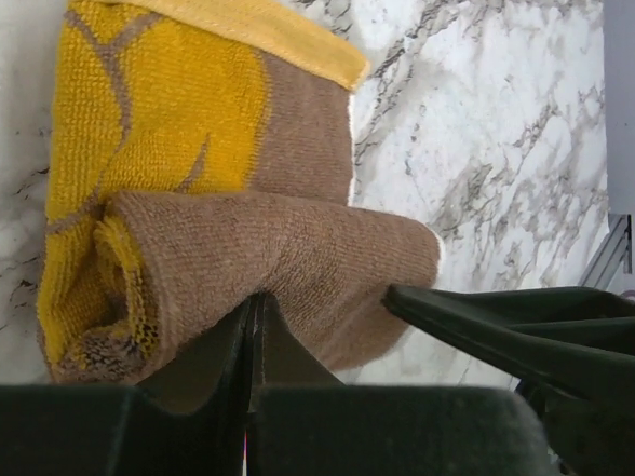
distance camera the spot at pixel 132,158
Round it. Spell it out.
twelve centimetres
distance camera the spot at pixel 511,97
Round it. Spell it out.
thirty-six centimetres
distance camera the spot at pixel 80,253
Round it. Spell it out.
eleven centimetres
distance camera the spot at pixel 388,171
Round it. Spell it out.
twenty-five centimetres
distance camera the spot at pixel 211,206
Round it. Spell it out.
twelve centimetres
distance camera the spot at pixel 386,86
Round it. Spell it out.
twenty-five centimetres
